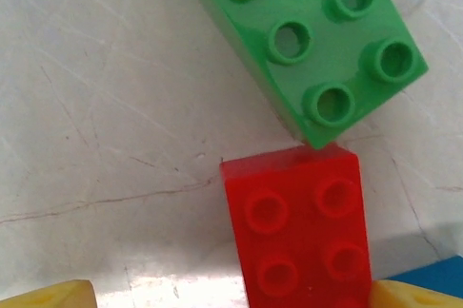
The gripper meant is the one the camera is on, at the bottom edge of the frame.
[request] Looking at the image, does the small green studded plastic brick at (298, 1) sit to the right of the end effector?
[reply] Yes.
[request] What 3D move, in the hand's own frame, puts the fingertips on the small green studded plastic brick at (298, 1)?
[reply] Right 1.4cm; up 6.8cm; forward 1.5cm.
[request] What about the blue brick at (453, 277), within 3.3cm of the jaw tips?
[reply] No.
